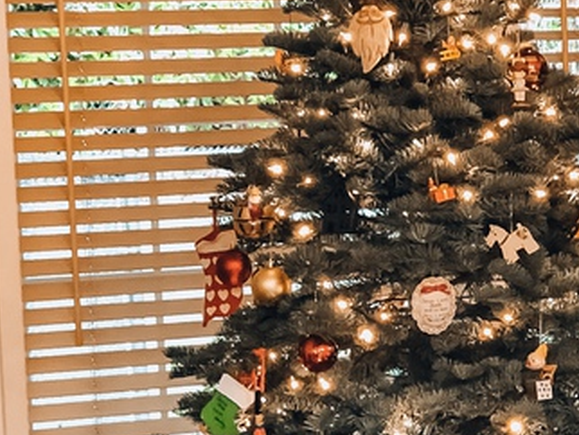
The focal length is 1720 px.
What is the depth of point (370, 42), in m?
2.547
